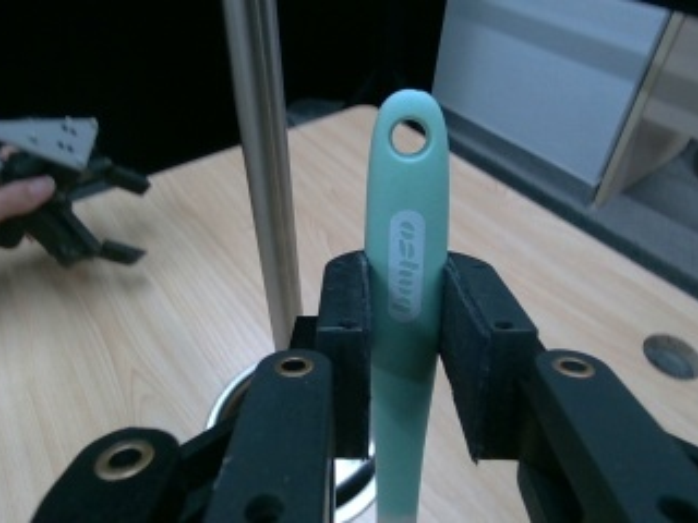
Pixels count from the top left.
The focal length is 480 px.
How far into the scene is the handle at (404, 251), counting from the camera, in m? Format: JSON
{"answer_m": 0.095}
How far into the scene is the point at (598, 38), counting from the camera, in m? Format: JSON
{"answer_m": 1.285}
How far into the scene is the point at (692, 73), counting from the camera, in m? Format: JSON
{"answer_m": 1.171}
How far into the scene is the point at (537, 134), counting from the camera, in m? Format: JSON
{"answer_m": 1.580}
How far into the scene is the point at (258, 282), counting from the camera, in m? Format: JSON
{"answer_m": 0.480}
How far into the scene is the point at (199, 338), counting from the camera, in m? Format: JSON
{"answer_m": 0.429}
